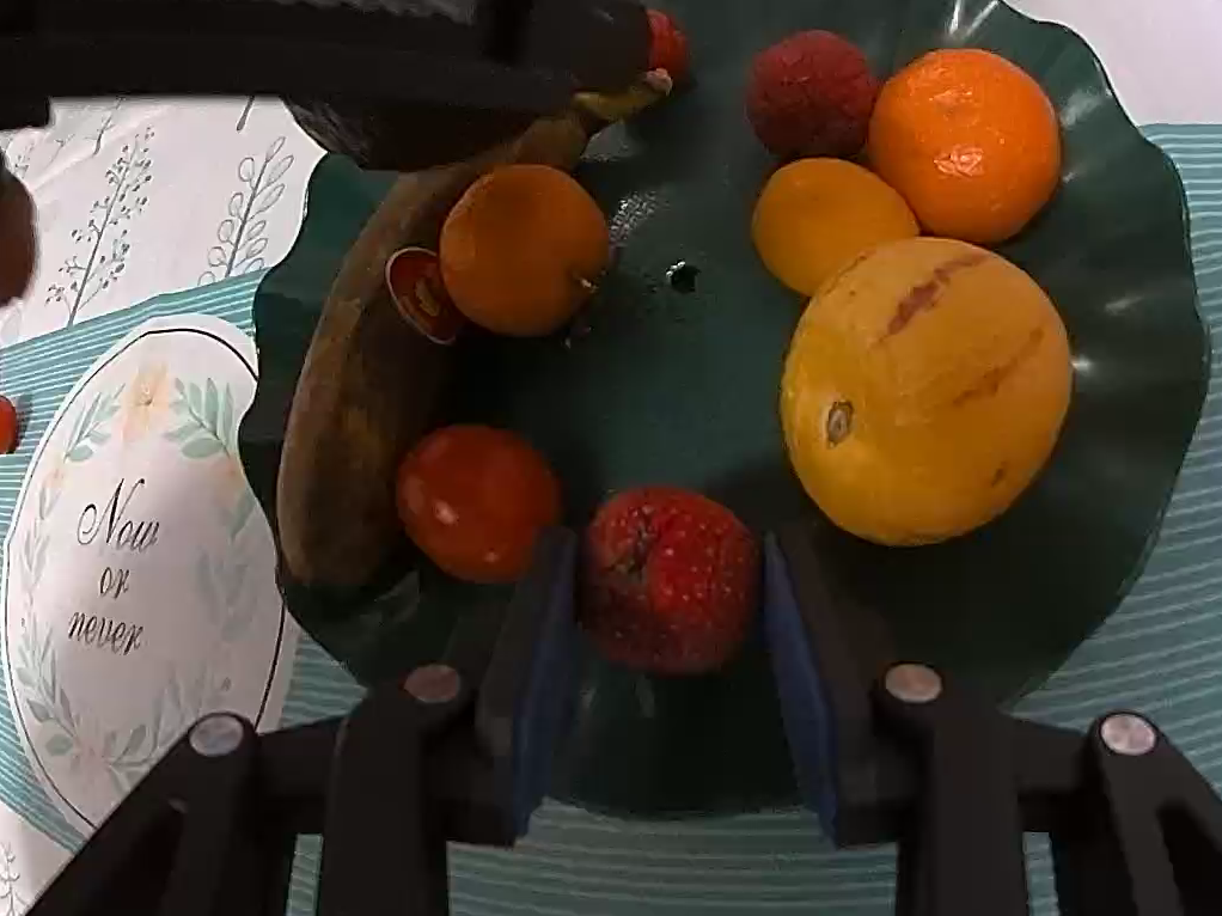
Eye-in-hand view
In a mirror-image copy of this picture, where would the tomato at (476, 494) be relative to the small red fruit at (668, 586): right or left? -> right
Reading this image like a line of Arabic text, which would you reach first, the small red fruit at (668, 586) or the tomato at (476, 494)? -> the small red fruit
